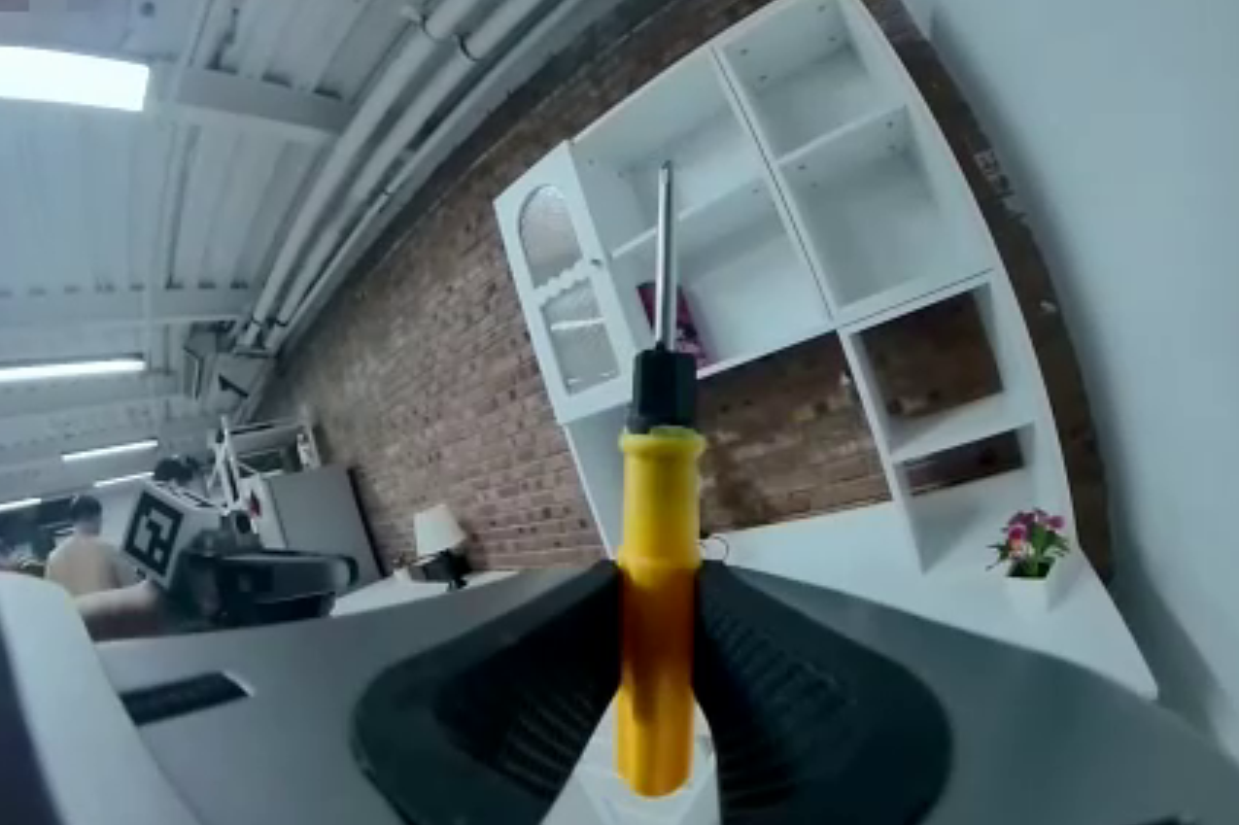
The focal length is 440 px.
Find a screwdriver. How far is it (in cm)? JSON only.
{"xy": [654, 593], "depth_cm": 9.5}
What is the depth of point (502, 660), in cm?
6.3
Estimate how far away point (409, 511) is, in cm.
217.2
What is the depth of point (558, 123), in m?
1.446
